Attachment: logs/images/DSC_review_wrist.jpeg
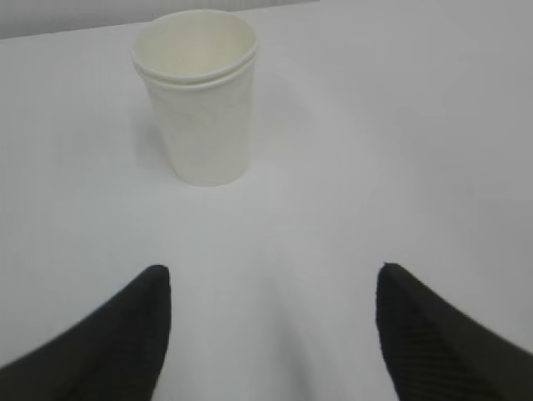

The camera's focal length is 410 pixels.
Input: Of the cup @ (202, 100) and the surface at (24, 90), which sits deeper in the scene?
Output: The surface at (24, 90).
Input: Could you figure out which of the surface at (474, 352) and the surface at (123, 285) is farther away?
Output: The surface at (123, 285).
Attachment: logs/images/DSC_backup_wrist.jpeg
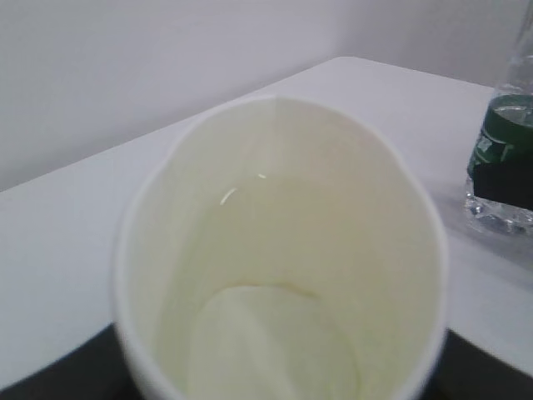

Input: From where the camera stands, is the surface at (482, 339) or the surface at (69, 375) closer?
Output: The surface at (69, 375).
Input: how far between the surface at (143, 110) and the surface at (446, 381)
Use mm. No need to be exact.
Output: ~380 mm.
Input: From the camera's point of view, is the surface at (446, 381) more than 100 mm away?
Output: No.
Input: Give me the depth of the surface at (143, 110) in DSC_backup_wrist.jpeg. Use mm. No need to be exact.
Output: ~399 mm.
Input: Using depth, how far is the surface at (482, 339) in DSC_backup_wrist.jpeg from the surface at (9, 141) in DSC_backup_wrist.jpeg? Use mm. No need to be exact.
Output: ~346 mm.
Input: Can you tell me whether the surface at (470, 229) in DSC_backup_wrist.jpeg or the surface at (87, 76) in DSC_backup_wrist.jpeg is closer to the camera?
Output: The surface at (470, 229) in DSC_backup_wrist.jpeg.
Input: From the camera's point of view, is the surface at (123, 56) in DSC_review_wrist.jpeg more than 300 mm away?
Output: Yes.
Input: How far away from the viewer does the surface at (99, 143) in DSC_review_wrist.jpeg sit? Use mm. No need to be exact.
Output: ~294 mm.
